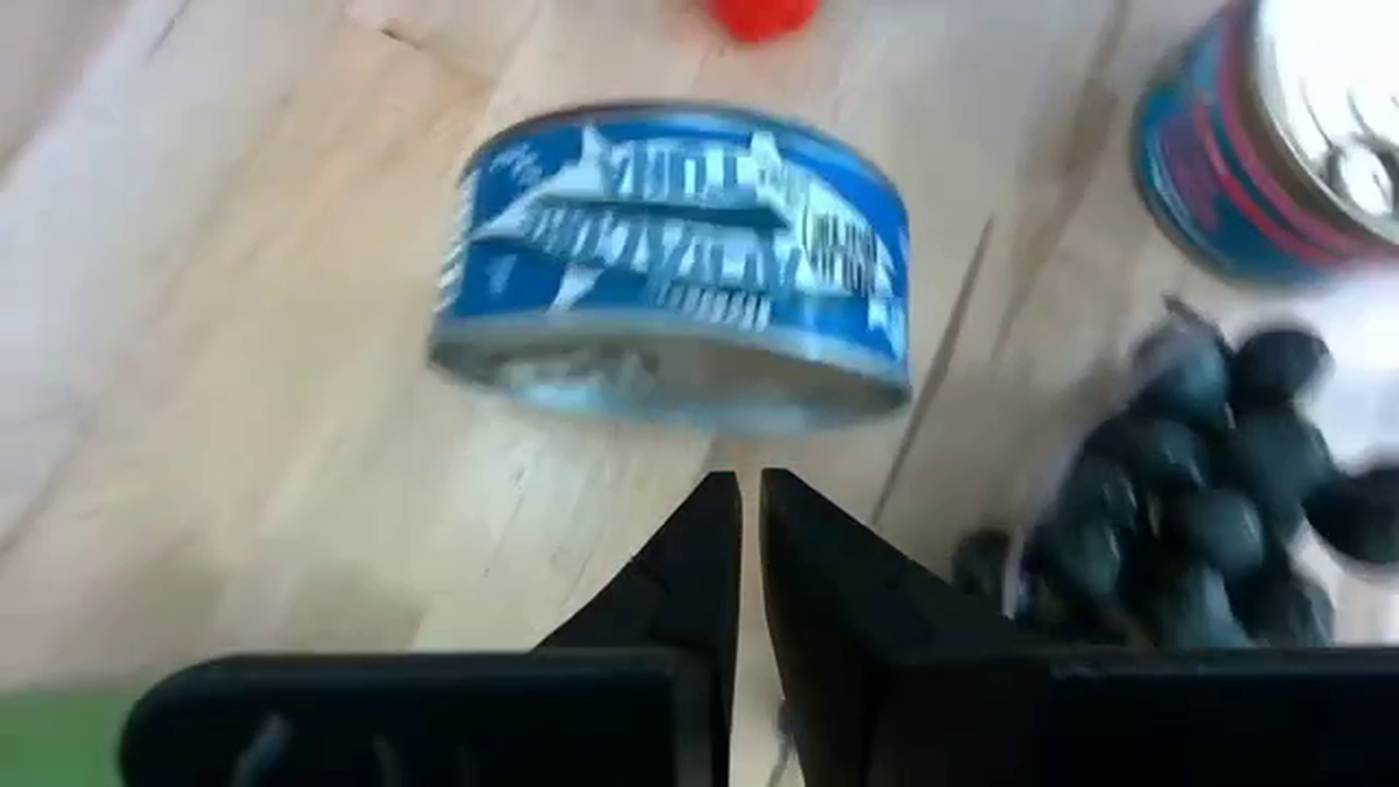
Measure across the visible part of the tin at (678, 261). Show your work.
True size ≈ 7.0 cm
Opposite edges: (455, 234), (907, 290)
Size in pixels = sqrt((907 - 455)^2 + (290 - 234)^2) = 455 px
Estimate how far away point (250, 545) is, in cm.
16.1
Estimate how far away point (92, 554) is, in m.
0.157
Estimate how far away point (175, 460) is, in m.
0.162
